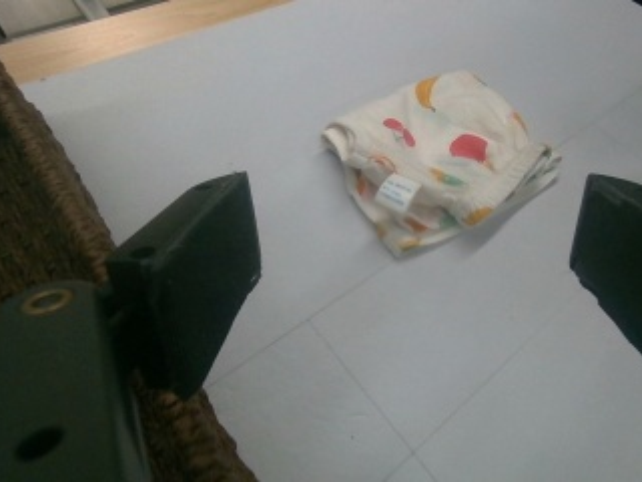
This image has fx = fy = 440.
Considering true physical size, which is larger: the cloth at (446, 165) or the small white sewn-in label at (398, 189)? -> cloth
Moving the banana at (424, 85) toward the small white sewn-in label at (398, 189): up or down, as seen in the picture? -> down
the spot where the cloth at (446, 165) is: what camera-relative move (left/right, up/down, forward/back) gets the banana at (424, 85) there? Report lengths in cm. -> right by 1.2, down by 7.3, back by 4.0
